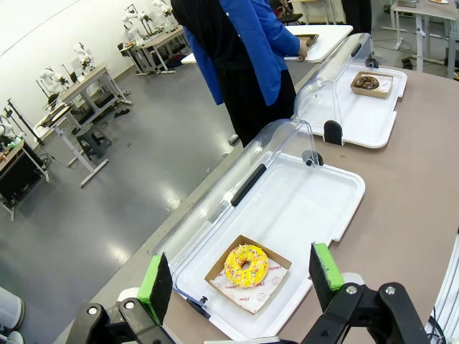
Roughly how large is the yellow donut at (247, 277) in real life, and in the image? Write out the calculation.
Real size ≈ 9.0 cm
Edge pixels: (231, 280), (262, 250)
Size in pixels = √((262 − 231)² + (280 − 250)²) = 43 px
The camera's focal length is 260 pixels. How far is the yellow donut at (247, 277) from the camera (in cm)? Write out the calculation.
Distance = focal length × real size ÷ size in pixels = 260 × 9.0 ÷ 43 = 54.4 cm
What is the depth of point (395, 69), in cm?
83.6
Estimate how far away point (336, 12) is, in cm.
342.9
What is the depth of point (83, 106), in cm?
449.4
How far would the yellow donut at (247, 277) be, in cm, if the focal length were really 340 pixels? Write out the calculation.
Distance = focal length × real size ÷ size in pixels = 340 × 9.0 ÷ 43 = 71.2 cm
